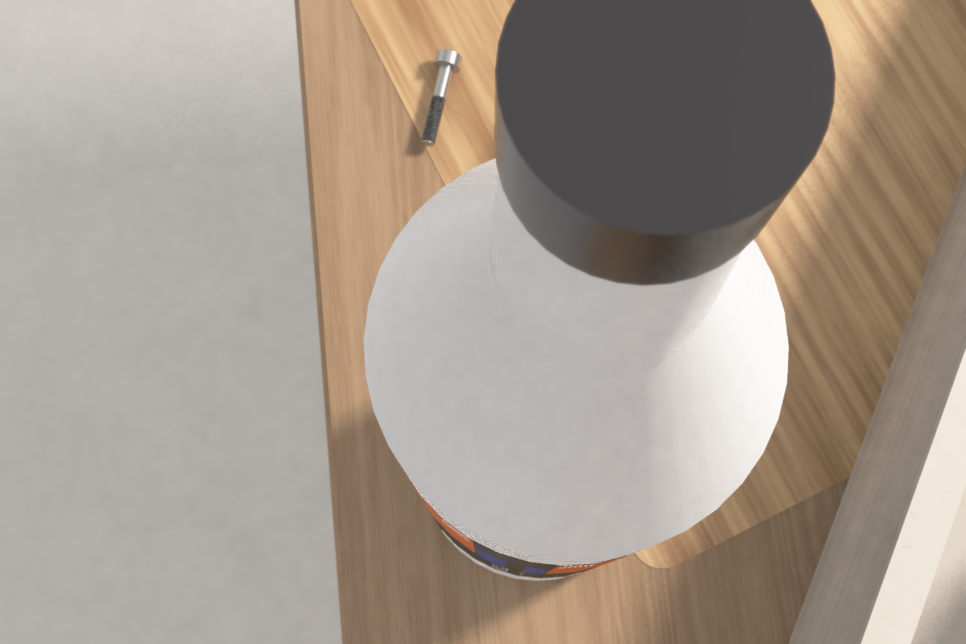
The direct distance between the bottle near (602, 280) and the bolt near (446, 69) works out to 312 mm.
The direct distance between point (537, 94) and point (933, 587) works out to 330 mm.
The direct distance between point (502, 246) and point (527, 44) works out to 38 mm.
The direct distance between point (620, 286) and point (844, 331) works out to 305 mm.
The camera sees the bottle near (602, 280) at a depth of 126 mm.
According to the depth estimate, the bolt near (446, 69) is 426 mm from the camera.
